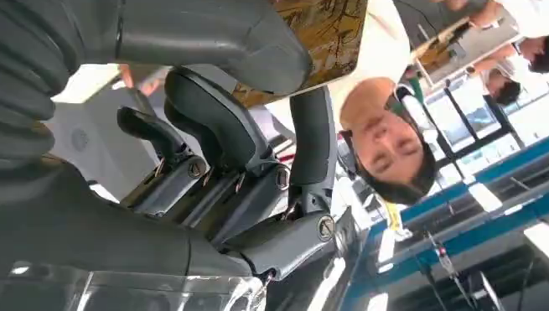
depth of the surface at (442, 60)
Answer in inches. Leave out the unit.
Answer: 111.4
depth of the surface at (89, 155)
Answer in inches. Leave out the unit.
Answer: 61.4
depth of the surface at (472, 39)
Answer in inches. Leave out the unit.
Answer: 104.5
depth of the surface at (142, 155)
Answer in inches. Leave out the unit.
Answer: 64.7
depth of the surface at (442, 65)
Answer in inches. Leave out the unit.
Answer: 111.3
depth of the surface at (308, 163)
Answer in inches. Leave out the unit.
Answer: 5.3
